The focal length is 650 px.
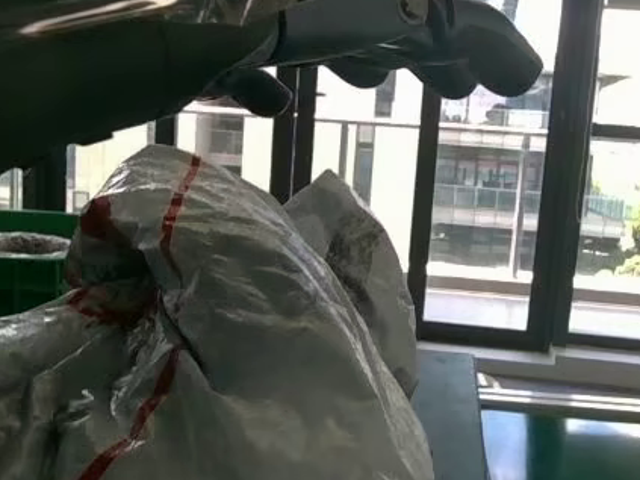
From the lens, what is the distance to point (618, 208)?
2050 millimetres

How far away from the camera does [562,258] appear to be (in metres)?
2.010

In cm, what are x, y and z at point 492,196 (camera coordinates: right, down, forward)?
(55.3, -14.1, 205.1)

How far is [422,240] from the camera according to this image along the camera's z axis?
211.3 centimetres

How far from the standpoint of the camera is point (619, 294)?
2.099 meters

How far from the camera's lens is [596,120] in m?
2.003

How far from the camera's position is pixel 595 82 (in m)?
1.945

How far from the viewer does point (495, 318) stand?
2.102 metres

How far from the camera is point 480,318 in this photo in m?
2.113

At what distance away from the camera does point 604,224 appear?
2.066 metres

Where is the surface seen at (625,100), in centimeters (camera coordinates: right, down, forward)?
(96.4, -43.8, 197.6)
